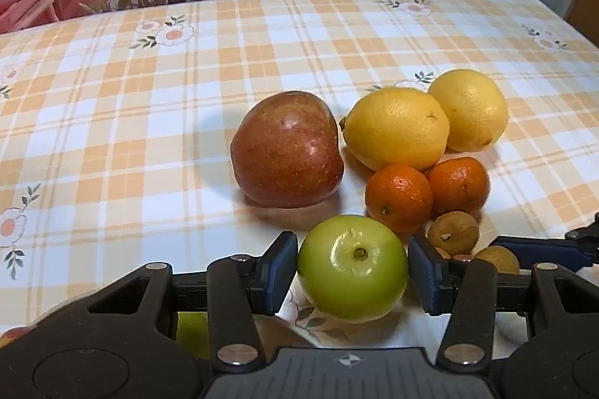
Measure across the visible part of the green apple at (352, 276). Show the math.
True size: about 4.5 cm
Edge pixels: (352, 214), (352, 323)
Size in pixels = 323 - 214 = 109 px
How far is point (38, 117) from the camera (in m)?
0.236
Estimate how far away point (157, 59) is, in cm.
30.2
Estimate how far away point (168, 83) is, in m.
0.282
